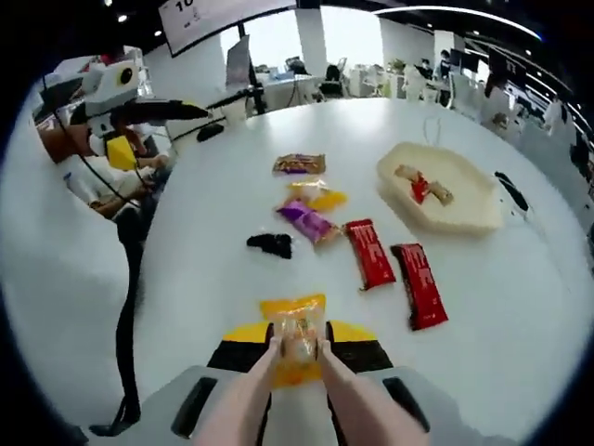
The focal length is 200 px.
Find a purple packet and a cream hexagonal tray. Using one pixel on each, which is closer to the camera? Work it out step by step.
Purple packet: pixel (308, 222), depth ≈ 21.4 cm
Cream hexagonal tray: pixel (457, 177), depth ≈ 25.2 cm
Depths: 21.4 < 25.2
Answer: purple packet
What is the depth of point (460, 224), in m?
0.163
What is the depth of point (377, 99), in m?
0.657
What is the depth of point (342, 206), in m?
0.246
